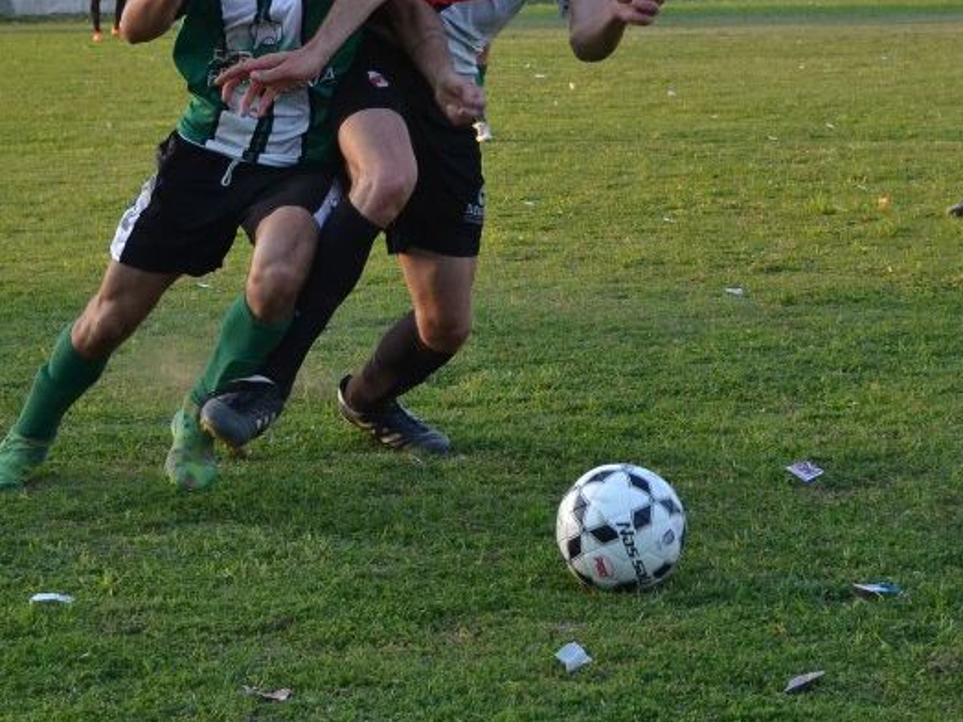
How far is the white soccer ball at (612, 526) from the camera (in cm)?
396.5
